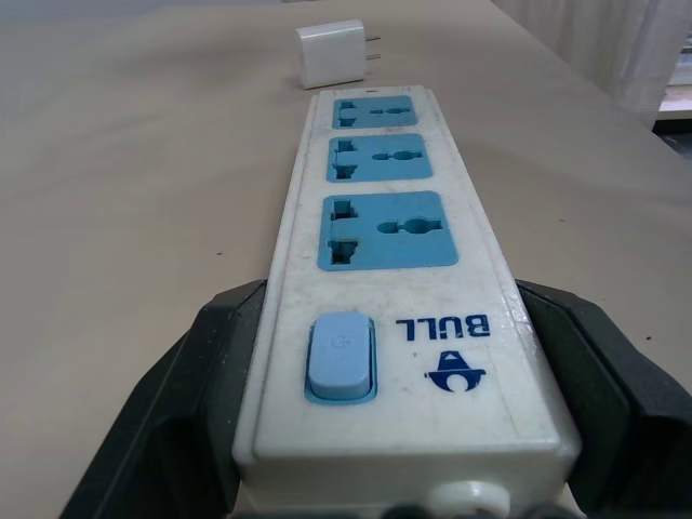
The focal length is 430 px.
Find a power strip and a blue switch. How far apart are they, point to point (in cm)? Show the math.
Power strip: at (393, 294), depth ≈ 8.8 cm
Blue switch: at (342, 345), depth ≈ 7.4 cm
Gap in the image plane ≈ 1.3 cm
Depth gap = 8.8 − 7.4 = 1.4 cm
Straight-line distance = √(gap in the image plane² + depth gap²) = √(1.3² + 1.4²) = 1.9 cm
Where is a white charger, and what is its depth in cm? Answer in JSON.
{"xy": [332, 48], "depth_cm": 26.1}
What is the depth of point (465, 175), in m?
0.126
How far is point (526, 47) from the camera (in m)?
0.313
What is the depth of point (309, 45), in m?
0.257
